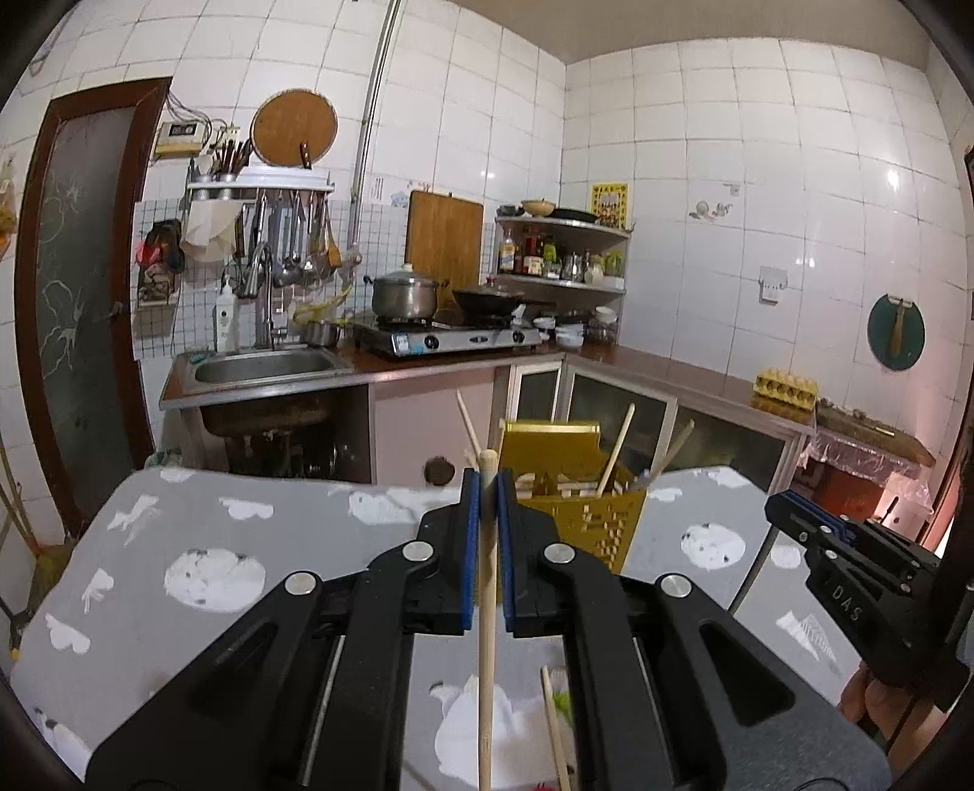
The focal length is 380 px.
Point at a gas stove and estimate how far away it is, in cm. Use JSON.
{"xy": [444, 336], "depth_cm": 128.2}
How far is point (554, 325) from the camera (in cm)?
207.1
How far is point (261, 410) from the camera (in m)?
0.928
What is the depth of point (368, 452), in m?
1.147
